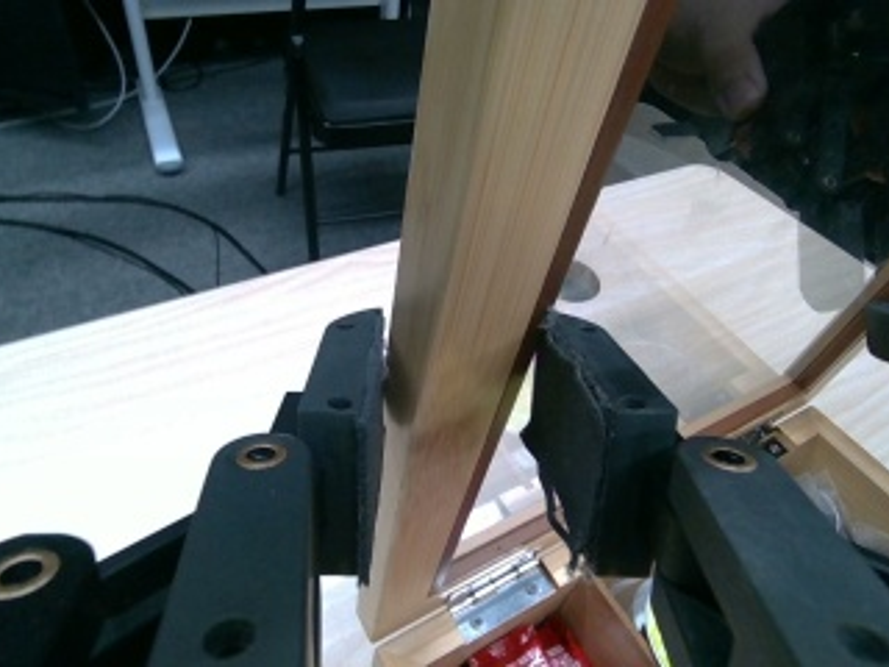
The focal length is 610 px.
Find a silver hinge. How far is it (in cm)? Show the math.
Position in the image: (515, 585)
Endpoints: (457, 621), (540, 570)
Size in pixels = √((540 − 457)² + (621 − 570)²) = 97 px
Real size ≈ 3.5 cm
Depth = focal length × real size / size in pixels = 610 × 3.5 / 97 = 22.0 cm
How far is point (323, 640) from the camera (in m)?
0.26
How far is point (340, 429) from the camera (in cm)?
7.7
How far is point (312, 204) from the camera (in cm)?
114.7
